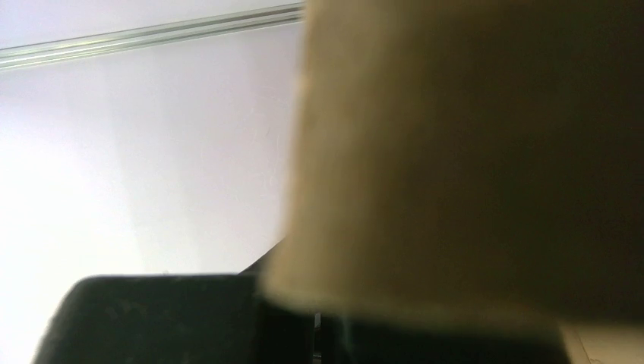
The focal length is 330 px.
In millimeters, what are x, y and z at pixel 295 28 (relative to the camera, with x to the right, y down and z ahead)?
(-57, -377, 806)

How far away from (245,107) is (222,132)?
0.263ft

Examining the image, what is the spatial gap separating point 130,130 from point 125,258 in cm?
28.8

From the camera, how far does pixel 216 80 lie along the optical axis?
771 mm

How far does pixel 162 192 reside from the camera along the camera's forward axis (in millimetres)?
729

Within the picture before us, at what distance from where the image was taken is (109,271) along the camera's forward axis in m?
0.698

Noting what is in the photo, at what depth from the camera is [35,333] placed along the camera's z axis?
26.40 inches

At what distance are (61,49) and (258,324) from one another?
3.115ft

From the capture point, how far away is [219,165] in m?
0.750

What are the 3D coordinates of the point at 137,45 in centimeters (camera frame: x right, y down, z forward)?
(-42.3, -31.5, 75.2)

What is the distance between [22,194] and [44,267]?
165mm

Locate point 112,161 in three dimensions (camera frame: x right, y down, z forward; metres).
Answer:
(-0.462, -0.043, 0.725)

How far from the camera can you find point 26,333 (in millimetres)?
670

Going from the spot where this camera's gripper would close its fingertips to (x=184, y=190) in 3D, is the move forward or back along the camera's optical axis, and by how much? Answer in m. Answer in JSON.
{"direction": "forward", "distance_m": 0.586}

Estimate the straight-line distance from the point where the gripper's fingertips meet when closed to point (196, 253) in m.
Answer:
0.649

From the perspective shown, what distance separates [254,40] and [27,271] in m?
0.713

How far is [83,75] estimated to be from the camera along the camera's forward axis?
2.424 ft

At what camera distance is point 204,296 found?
0.109 ft

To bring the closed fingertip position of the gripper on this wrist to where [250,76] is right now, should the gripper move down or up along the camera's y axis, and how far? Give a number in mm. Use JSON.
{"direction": "up", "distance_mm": 266}

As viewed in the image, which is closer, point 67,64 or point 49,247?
point 49,247

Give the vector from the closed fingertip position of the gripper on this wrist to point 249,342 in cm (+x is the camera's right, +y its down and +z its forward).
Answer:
(-0.1, -0.2, -11.7)

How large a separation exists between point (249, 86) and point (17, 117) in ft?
1.679

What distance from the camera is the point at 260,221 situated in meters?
0.747
